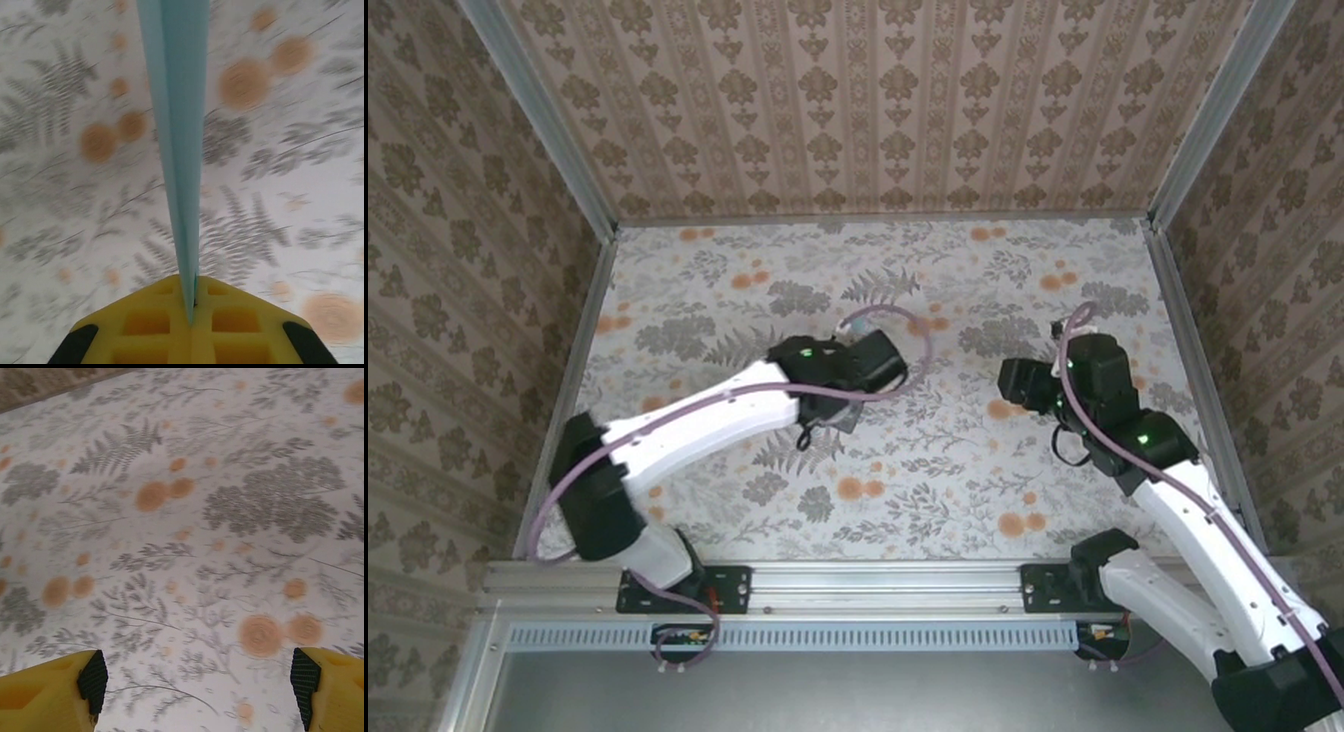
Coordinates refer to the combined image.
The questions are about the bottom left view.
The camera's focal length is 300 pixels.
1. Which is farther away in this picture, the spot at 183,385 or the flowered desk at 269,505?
spot at 183,385
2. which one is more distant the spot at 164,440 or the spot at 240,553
spot at 164,440
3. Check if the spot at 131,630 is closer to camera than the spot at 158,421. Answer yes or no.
Yes
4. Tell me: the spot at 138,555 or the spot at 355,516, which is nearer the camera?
spot at 355,516
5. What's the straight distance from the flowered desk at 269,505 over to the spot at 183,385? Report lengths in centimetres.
26.0
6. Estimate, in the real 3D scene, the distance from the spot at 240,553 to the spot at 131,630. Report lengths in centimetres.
14.5
